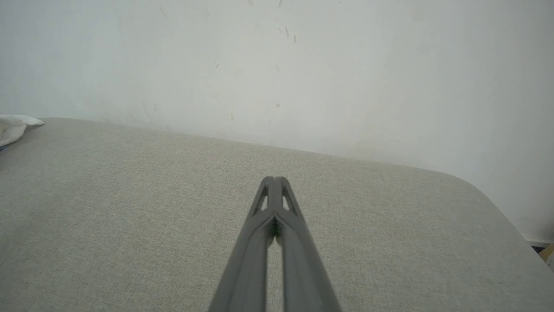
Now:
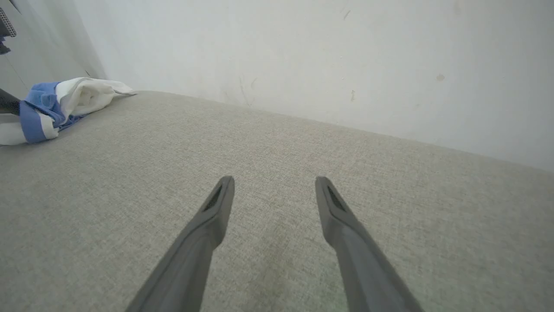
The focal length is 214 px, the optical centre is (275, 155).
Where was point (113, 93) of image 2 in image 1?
[24, 125]
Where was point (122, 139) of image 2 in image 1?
[60, 166]
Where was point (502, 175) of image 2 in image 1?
[288, 159]
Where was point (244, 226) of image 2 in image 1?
[159, 198]
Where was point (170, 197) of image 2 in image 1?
[115, 194]
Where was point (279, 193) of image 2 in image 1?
[176, 182]
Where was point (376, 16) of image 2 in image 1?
[236, 69]
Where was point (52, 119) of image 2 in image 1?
out of view
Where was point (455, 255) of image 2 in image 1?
[247, 193]
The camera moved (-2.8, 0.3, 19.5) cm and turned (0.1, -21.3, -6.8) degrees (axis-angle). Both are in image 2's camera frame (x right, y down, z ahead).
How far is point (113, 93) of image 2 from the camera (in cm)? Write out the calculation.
Same point in image 1: (24, 125)
Lens distortion: too large to triangulate
Depth ≈ 37.7 cm
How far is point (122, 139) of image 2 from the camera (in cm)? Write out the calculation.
Same point in image 1: (60, 166)
Lens distortion: too large to triangulate
Depth ≈ 24.1 cm
